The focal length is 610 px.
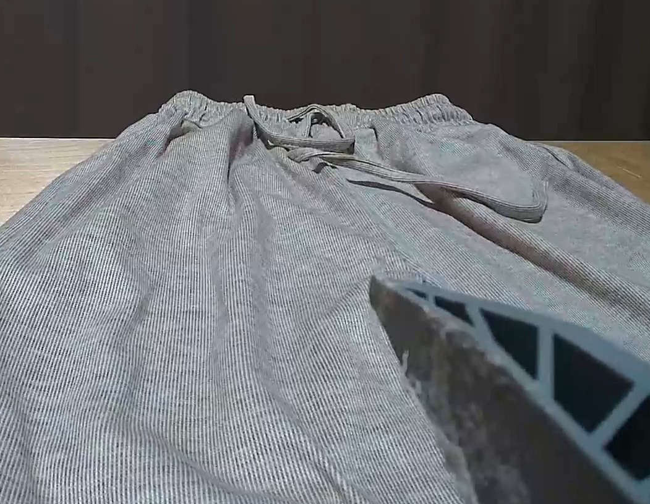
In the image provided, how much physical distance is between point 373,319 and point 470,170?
7.99 inches

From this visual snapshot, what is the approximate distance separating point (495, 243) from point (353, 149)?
14.8cm

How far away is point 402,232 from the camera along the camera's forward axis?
375mm

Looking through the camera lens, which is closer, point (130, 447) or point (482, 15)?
point (130, 447)

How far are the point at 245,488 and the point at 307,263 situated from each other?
0.492 ft

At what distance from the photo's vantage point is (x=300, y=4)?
1.07 metres

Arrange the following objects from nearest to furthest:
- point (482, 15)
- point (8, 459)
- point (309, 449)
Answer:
point (8, 459) → point (309, 449) → point (482, 15)

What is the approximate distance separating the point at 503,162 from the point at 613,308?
17.5 cm

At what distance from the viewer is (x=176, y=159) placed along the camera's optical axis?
0.38 m

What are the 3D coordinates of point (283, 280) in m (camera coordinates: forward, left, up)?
(0.311, 0.019, -0.016)

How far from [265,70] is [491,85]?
0.46 meters

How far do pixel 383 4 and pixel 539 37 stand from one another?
1.079ft

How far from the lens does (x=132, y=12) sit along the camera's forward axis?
0.99 metres

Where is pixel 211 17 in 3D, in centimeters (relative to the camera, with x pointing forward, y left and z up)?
(103.9, 19.2, 42.0)

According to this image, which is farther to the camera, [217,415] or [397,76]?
[397,76]

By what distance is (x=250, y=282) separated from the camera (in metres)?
0.30

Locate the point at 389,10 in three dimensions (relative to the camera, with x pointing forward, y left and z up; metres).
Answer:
(1.113, -0.137, 0.445)

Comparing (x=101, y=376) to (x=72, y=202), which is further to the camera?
(x=72, y=202)

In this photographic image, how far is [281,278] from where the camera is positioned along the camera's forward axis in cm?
31.3

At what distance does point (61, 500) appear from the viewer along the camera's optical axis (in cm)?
18.1

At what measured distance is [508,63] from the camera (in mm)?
1214

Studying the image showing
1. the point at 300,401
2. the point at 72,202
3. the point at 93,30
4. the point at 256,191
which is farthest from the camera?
the point at 93,30

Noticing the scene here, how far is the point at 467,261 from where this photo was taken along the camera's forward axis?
34.6 centimetres
